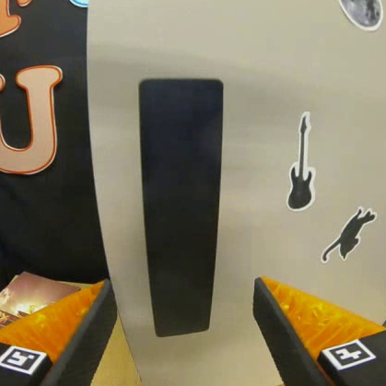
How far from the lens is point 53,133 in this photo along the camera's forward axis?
65.2 cm

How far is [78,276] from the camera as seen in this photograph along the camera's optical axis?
80.3 centimetres

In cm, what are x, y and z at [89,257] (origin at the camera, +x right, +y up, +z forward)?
(-27.9, -20.9, 78.1)

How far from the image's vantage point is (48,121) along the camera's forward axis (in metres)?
0.64

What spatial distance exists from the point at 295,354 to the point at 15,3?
35.55 inches

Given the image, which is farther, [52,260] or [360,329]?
[52,260]

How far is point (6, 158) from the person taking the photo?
663 millimetres

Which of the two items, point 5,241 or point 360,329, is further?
point 5,241

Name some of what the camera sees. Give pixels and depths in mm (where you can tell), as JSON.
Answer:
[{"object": "printed card", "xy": [17, 302], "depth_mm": 521}, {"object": "cat", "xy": [349, 233]}, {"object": "white shoe cabinet door", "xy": [270, 93]}, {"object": "tall black handle", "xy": [180, 203]}, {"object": "moon", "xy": [359, 0]}, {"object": "guitar", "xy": [300, 165]}]

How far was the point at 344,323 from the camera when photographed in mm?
102

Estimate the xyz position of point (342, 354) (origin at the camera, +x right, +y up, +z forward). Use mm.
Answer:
(48, -61, 75)

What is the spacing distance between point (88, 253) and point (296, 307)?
29.20 inches

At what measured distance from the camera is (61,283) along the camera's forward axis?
61.4cm

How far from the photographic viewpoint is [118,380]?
485 mm

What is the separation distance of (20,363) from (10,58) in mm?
782

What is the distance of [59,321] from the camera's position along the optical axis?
0.11 meters

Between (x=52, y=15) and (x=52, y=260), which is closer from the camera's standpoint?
(x=52, y=15)

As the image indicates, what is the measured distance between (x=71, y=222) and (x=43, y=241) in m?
0.12
